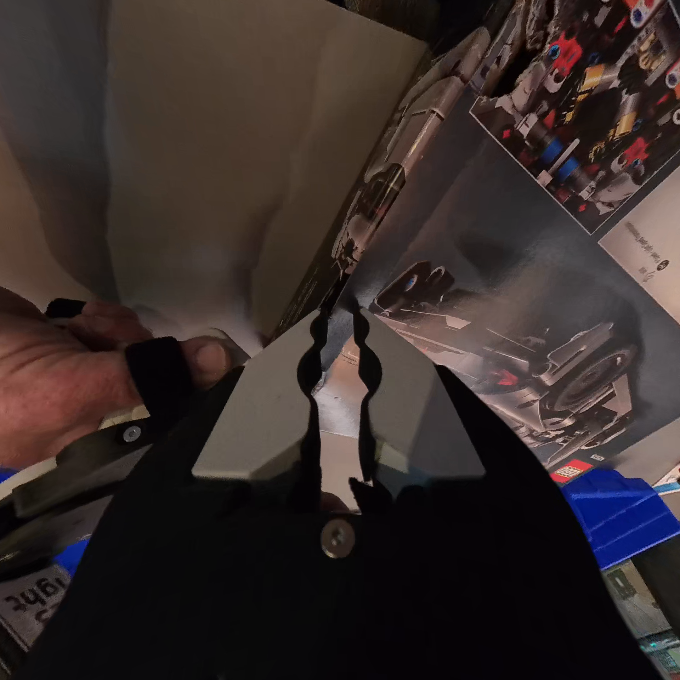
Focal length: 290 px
Looking at this photo, what's the depth of the spot at pixel (317, 60), in inches?
=> 5.7 in
What is the depth value of the spot at pixel (528, 468), in inches?
=> 2.5 in
Would the spot at pixel (188, 21) be farther from the viewpoint than the spot at pixel (485, 365)?
=> no
Estimate the real-world distance between the spot at pixel (528, 468) and the spot at pixel (233, 268). [inches]
=> 7.7 in
Can you tell how far the spot at pixel (233, 268) is from the camera, in inches?
=> 7.9 in
